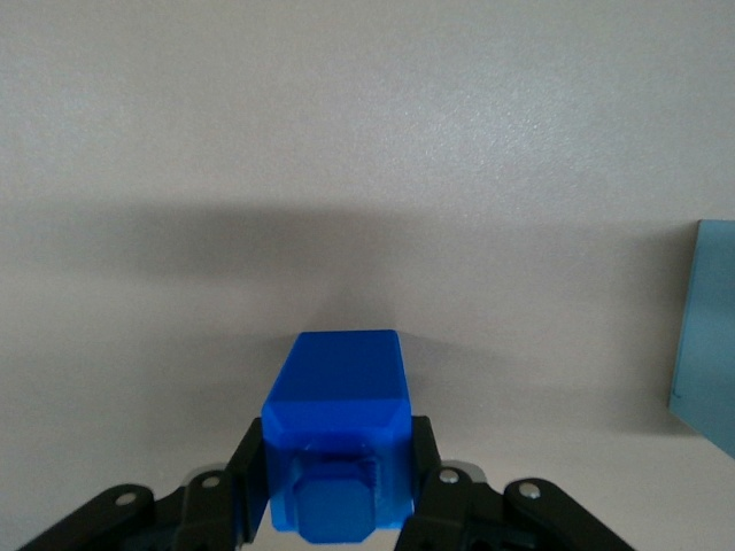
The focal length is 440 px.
Q1. Find the depth of the spot at (583, 442). Roughly is fine.
A1. 8 inches

Q2. Can you tell how far the spot at (405, 350) is from the camera? Roughly is fine.
A2. 8 inches

Q3. Let me know whether the spot at (224, 212) is farther from the camera than 20 inches. Reply YES or NO.
A3. NO

Q4. Estimate the distance between the camera and the spot at (418, 404). Roughly is fine.
A4. 8 inches

